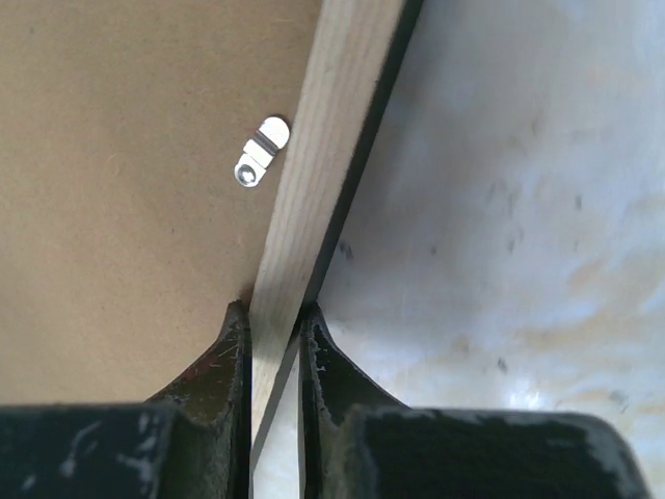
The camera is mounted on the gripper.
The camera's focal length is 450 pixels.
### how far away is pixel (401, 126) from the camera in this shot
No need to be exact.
approx. 11 centimeters

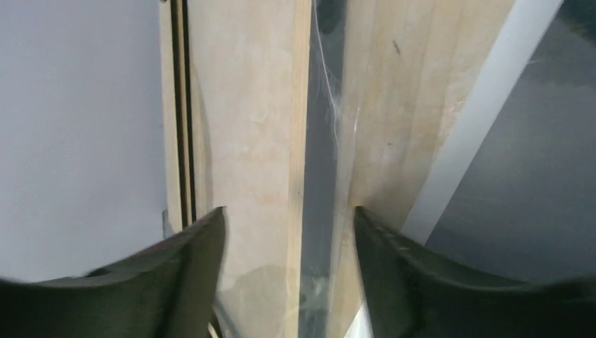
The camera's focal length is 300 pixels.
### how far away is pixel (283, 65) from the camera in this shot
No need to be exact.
approx. 20 centimeters

